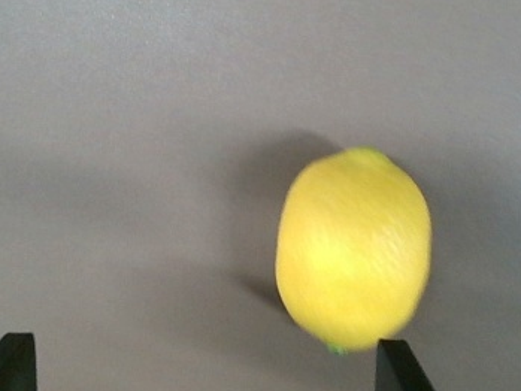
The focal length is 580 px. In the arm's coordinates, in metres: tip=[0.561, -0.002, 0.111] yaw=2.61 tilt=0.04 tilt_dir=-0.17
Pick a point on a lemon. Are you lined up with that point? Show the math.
Lemon: at (353, 249)
Spot straight below the gripper: (231, 250)
Error right in the picture ≈ 0.050 m
Error up in the picture ≈ 0.018 m
Picture right, in the arm's axes = (cos(yaw), sin(yaw)) = (cos(2.61), sin(2.61)) = (-0.862, 0.507)
Picture up, in the arm's axes = (-sin(yaw), cos(yaw)) = (-0.507, -0.862)
Move = error right × picture right + error up × picture up = 0.050 × (-0.862, 0.507) + 0.018 × (-0.507, -0.862) = (-0.052, 0.010) m
Target = tip + move = (0.561, -0.002) + (-0.052, 0.010) = (0.509, 0.008) m
Length of the move = √((-0.052)² + 0.010²) = 0.053 m
Lined up (within 0.02 m)? 0.053 ≥ 0.02, so no
